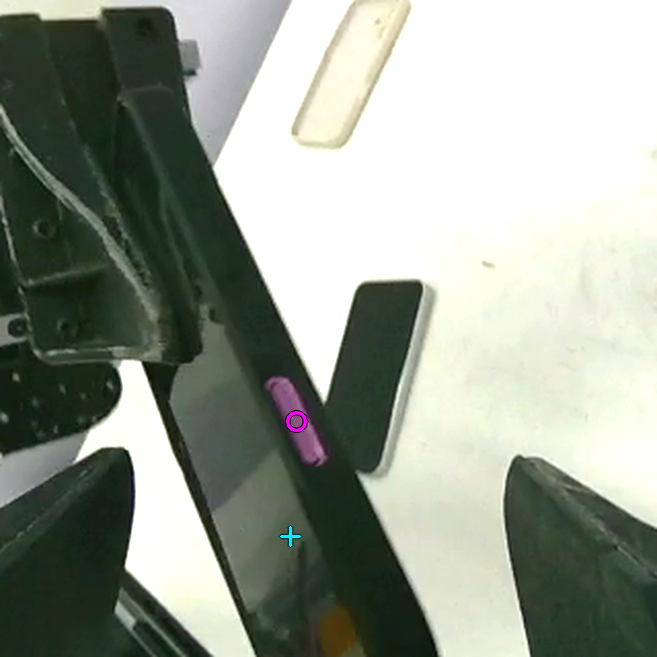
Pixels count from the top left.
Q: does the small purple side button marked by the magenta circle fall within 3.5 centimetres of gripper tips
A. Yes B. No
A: A
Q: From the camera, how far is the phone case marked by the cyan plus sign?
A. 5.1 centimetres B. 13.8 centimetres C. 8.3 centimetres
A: B
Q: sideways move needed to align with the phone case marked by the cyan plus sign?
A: Left: 0.5 centimetres
